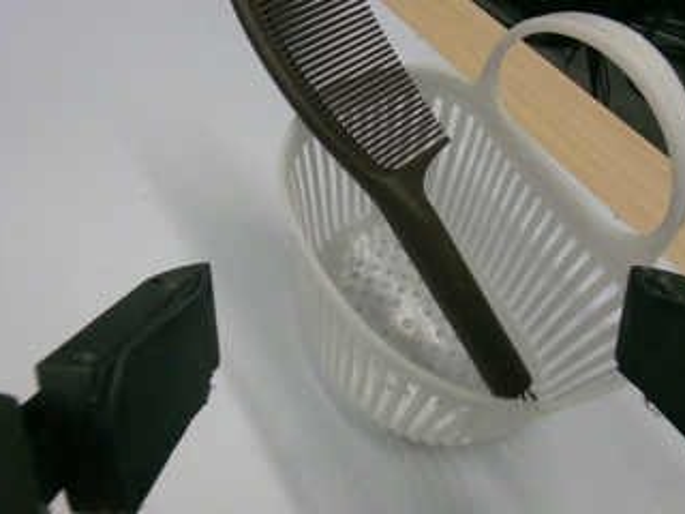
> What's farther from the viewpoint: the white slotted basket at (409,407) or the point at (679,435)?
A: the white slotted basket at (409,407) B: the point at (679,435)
B
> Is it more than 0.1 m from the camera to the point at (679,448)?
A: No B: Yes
B
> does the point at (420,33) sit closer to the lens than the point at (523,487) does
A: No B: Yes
A
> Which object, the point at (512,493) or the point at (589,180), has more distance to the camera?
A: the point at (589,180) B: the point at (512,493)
A
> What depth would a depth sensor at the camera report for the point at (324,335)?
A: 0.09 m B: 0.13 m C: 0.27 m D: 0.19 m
D
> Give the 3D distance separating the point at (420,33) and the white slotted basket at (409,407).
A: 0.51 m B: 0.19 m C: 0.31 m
C
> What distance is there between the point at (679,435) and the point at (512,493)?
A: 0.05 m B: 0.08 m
B
